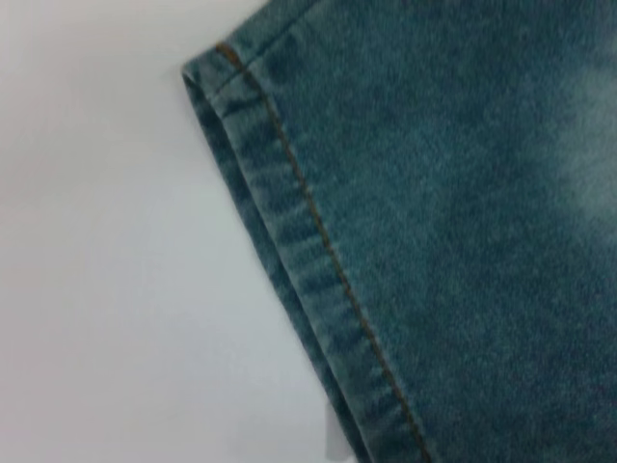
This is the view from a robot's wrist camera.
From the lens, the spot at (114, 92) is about 19.2 centimetres away.
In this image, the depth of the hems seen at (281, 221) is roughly 18.7 centimetres.
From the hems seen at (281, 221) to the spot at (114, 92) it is 6.9 centimetres.
